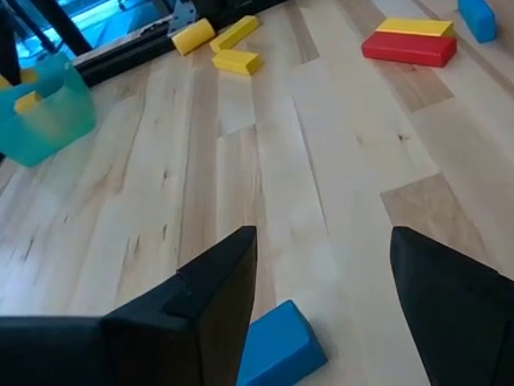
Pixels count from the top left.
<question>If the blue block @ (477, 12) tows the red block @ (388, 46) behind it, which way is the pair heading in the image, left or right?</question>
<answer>Right.</answer>
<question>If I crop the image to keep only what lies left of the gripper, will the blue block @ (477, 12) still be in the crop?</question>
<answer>No.</answer>
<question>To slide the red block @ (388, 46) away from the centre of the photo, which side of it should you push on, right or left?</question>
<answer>Left.</answer>
